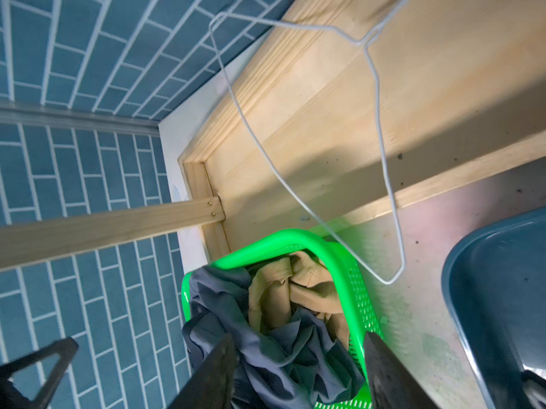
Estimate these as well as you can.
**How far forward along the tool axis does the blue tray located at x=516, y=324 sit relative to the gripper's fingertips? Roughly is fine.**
approx. 0.08 meters

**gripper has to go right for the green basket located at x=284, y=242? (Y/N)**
N

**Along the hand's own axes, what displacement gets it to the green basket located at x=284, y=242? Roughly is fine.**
0.01 meters left, 0.05 meters down, 0.15 meters forward

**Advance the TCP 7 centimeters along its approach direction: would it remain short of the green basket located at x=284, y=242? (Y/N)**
Y

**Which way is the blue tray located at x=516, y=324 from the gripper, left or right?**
right

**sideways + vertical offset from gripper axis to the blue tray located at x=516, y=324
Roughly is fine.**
0.20 meters right, 0.09 meters down

